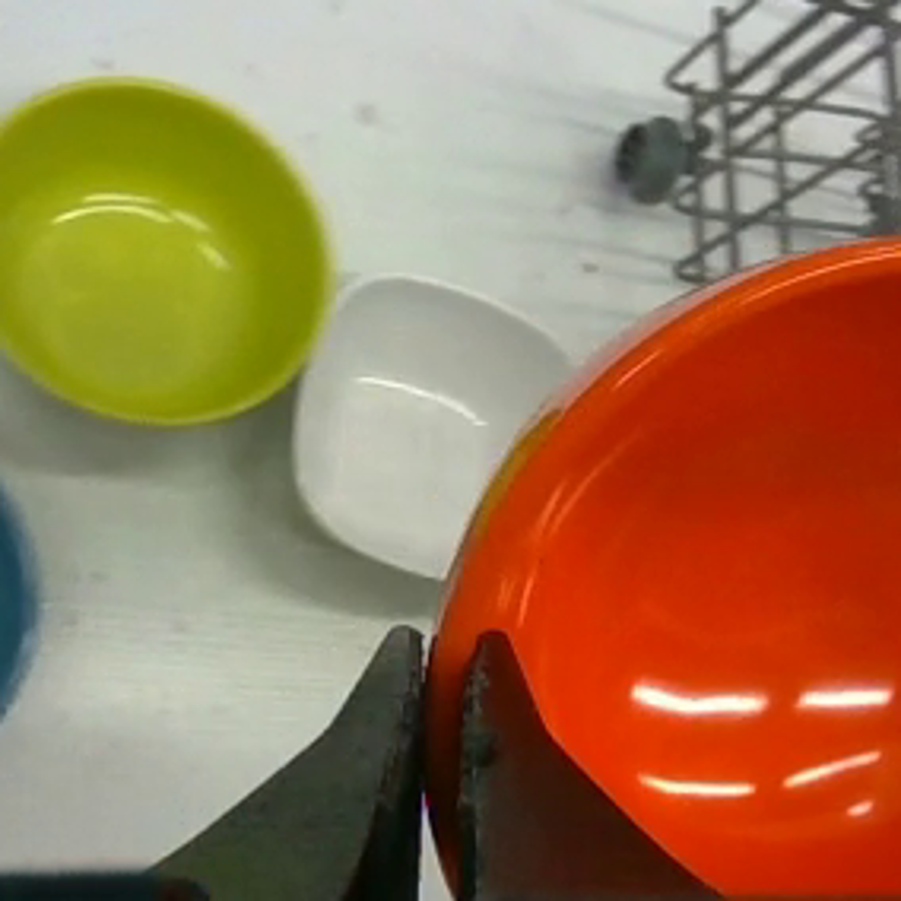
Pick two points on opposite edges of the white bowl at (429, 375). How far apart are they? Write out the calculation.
Actual size ~ 9.6 cm
Edges: (332, 531), (479, 298)
Size in pixels = sqrt((479 - 332)**2 + (531 - 298)**2) = 275 px
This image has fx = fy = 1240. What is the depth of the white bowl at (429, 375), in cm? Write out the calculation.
Depth = focal length * actual size / size in pixels = 1240 * 9.6 / 275 = 43.3 cm
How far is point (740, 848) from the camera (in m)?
0.181
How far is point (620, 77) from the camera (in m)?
0.535
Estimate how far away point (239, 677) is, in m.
0.404
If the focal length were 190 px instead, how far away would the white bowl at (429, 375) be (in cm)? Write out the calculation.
Depth = focal length * actual size / size in pixels = 190 * 9.6 / 275 = 6.6 cm
